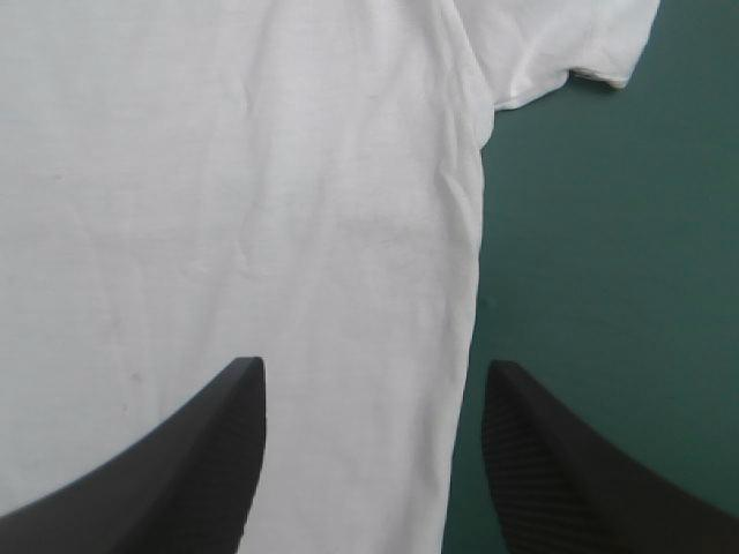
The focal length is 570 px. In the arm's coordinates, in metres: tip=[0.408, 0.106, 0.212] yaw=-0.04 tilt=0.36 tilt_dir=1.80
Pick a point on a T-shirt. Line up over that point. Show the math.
T-shirt: pixel (230, 173)
Where the gripper would land: (398, 319)
Offset right in the image ≈ -0.077 m
Offset up in the image ≈ 0.062 m
Image right, in the arm's axes = (cos(yaw), sin(yaw)) = (cos(-0.04), sin(-0.04)) = (0.999, -0.040)
Image up, in the arm's axes = (-sin(yaw), cos(yaw)) = (0.040, 0.999)
Move = offset right · image right + offset up · image up = -0.077 · (0.999, -0.040) + 0.062 · (0.040, 0.999) = (-0.074, 0.065) m
Target = tip + move = (0.408, 0.106) + (-0.074, 0.065) = (0.334, 0.171) m
Length of the move = √((-0.074)² + 0.065²) = 0.098 m
Lined up already (within 0.02 m)? 0.098 ≥ 0.02, so no
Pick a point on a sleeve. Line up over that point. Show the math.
Sleeve: pixel (566, 46)
Where the gripper would land: (398, 319)
Offset right in the image ≈ 0.067 m
Offset up in the image ≈ 0.119 m
Image right, in the arm's axes = (cos(yaw), sin(yaw)) = (cos(-0.04), sin(-0.04)) = (0.999, -0.040)
Image up, in the arm's axes = (-sin(yaw), cos(yaw)) = (0.040, 0.999)
Move = offset right · image right + offset up · image up = 0.067 · (0.999, -0.040) + 0.119 · (0.040, 0.999) = (0.072, 0.116) m
Target = tip + move = (0.408, 0.106) + (0.072, 0.116) = (0.480, 0.222) m
Length of the move = √(0.072² + 0.116²) = 0.137 m
Lined up already (within 0.02 m)? 0.137 ≥ 0.02, so no
